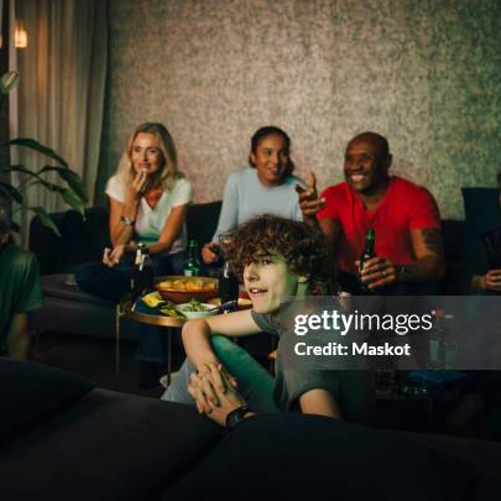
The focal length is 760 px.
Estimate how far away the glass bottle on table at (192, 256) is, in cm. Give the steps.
Opposite edges: (192, 239), (191, 276)
Real size ~ 15.3 cm
Apparent size = sqrt((192 - 191)**2 + (276 - 239)**2) = 37 px
Depth = focal length * real size / apparent size = 760 * 15.3 / 37 = 314.3 cm
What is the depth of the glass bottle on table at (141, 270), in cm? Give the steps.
Opposite edges: (142, 243), (139, 297)
Real size ~ 21.8 cm
Apparent size = sqrt((142 - 139)**2 + (297 - 243)**2) = 54 px
Depth = focal length * real size / apparent size = 760 * 21.8 / 54 = 306.8 cm
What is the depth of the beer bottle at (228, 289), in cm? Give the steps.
Opposite edges: (228, 261), (226, 310)
Real size ~ 18.6 cm
Apparent size = sqrt((228 - 226)**2 + (310 - 261)**2) = 49 px
Depth = focal length * real size / apparent size = 760 * 18.6 / 49 = 288.5 cm
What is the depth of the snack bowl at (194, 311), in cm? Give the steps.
Opposite edges: (177, 311), (217, 306)
Real size ~ 14.4 cm
Apparent size = sqrt((217 - 177)**2 + (311 - 306)**2) = 40 px
Depth = focal length * real size / apparent size = 760 * 14.4 / 40 = 273.6 cm
